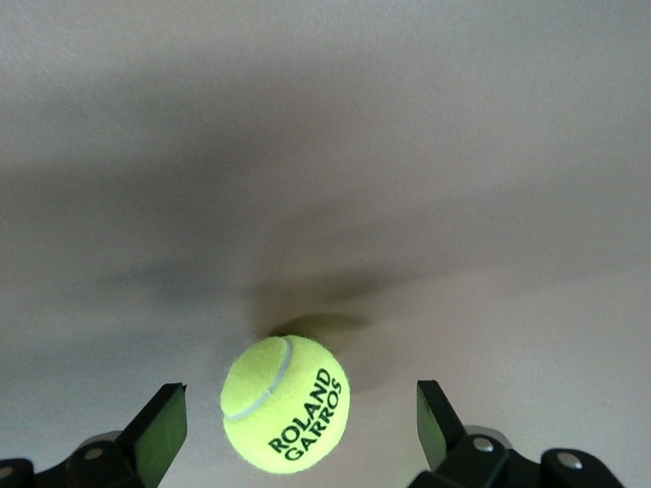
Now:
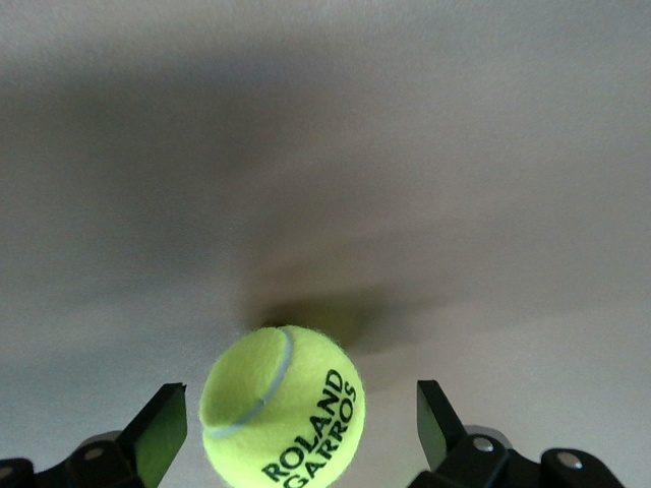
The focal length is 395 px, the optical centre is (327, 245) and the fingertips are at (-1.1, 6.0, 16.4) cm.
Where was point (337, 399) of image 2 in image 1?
[325, 390]
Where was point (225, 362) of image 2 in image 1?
[240, 363]
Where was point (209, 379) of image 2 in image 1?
[228, 376]
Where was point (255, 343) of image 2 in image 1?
[263, 348]
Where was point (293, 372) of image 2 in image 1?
[291, 370]
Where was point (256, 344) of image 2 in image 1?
[264, 349]
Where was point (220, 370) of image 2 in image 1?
[236, 369]
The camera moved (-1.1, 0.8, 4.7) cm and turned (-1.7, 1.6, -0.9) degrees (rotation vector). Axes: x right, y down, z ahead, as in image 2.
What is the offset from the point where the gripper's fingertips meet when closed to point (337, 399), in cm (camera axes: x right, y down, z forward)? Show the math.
Same point in image 1: (325, 390)
Lens distortion: small
With the camera's turn undone = (325, 390) rotated by (1.7, -1.6, 0.9) degrees = (312, 377)
Shift in x = 312 - 337 = -25 px
Pixels from centre = 312 - 327 = -15 px
Depth = (focal length * move right - pixels from centre * move ahead) / shift = (395 * (-1.1) - (-15) * 4.7) / (-25) = (-434.5 - (-70.5)) / (-25) = -364 / (-25) = 14.6 cm
Right of the camera = (x - centre x) * depth / focal length = (337 - 327) * 14.6 / 395 = 0.4 cm
Down from the camera = (y - centre y) * depth / focal length = (399 - 245) * 14.6 / 395 = 5.7 cm
From the fingertips = (right, down, depth) - fingertips = (0.4, 5.7, 14.6) - (-1.1, 6.0, 16.4) = (1.5, -0.3, -1.8) cm
If I closed now, would that point be between the fingertips? yes
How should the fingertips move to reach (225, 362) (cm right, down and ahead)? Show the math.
Same point in image 1: (240, 363)
Lens distortion: small
With the camera's turn undone = (240, 363) rotated by (1.7, -1.6, 0.9) degrees = (227, 350)
Shift in y = 350 - 362 = -12 px
Pixels from centre = 350 - 245 = 105 px
Depth = (focal length * move down - pixels from centre * move ahead) / shift = (395 * 0.8 - 105 * 4.7) / (-12) = (316 - 493.5) / (-12) = -177.5 / (-12) = 14.8 cm
Right of the camera = (x - centre x) * depth / focal length = (225 - 327) * 14.8 / 395 = -3.8 cm
Down from the camera = (y - centre y) * depth / focal length = (362 - 245) * 14.8 / 395 = 4.4 cm
From the fingertips = (right, down, depth) - fingertips = (-3.8, 4.4, 14.8) - (-1.1, 6.0, 16.4) = (-2.7, -1.6, -1.6) cm
If I closed now, would that point be between the fingertips? maybe
